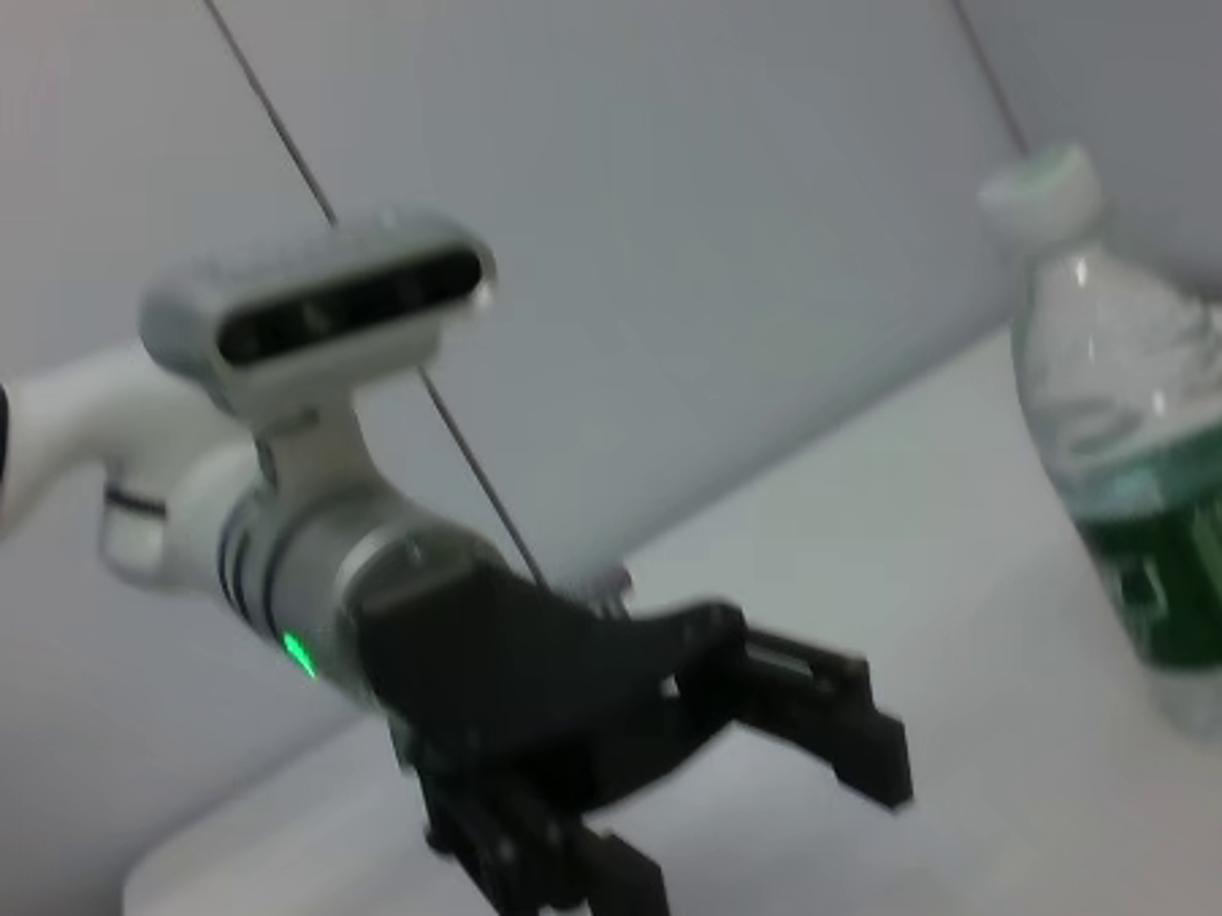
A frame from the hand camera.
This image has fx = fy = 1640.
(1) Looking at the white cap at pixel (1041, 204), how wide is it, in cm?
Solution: 2.9 centimetres.
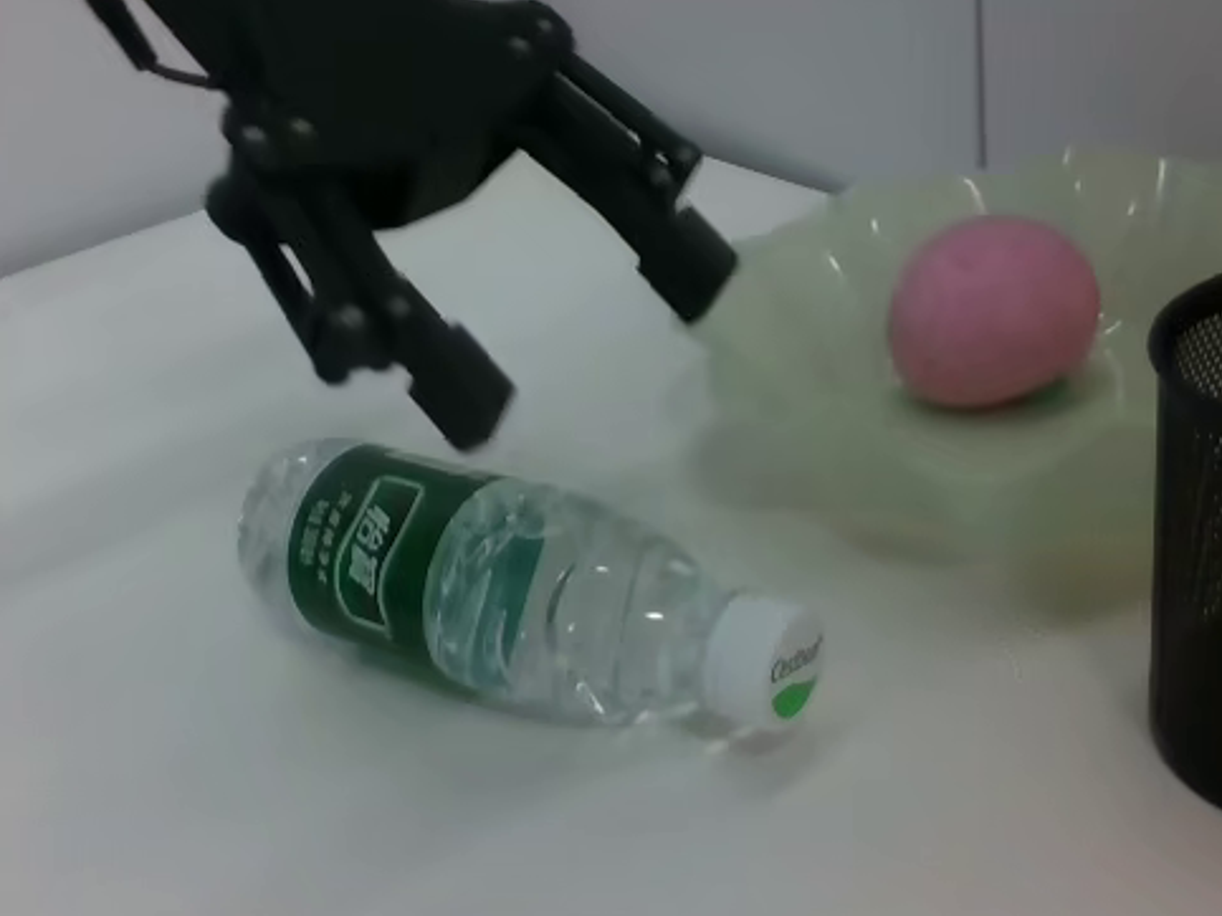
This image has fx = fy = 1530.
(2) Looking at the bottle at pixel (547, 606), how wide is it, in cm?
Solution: 5.9 centimetres.
